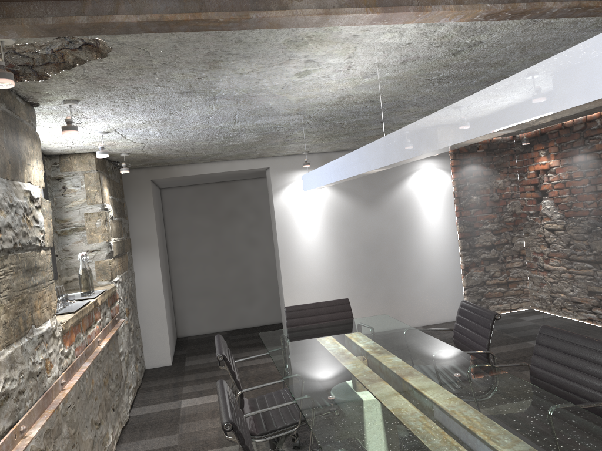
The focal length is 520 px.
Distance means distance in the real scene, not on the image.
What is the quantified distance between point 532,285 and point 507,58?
294 cm

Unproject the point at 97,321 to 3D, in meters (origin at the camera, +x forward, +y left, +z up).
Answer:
(3.42, 1.34, -0.63)

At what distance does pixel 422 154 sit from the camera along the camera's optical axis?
5.52 feet

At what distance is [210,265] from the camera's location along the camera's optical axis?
7.05 metres

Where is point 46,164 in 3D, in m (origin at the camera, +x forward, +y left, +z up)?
(4.03, 1.97, 0.48)

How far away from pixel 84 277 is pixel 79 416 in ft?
3.49

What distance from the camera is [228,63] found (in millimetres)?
2219

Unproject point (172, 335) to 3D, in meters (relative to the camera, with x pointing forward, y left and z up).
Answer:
(6.22, 1.53, -1.31)

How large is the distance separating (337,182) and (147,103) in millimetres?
1095

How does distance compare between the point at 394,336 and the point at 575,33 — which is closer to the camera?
the point at 575,33

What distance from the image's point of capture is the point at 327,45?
2.12 m

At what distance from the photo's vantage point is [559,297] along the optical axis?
15.0 ft

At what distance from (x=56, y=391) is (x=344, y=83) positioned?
205 cm

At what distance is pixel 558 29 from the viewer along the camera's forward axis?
223 cm

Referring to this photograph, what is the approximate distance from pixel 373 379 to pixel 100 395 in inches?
76.2

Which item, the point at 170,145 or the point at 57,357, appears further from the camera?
the point at 170,145

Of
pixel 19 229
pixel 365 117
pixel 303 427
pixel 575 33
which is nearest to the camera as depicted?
pixel 19 229

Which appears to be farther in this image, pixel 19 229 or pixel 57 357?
pixel 57 357

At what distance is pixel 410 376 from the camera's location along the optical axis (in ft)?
7.58

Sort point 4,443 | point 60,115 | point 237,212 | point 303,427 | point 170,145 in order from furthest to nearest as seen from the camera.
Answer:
point 237,212, point 170,145, point 303,427, point 60,115, point 4,443

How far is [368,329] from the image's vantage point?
130 inches

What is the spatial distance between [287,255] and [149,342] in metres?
1.75

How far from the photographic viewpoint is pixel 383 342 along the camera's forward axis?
2930mm
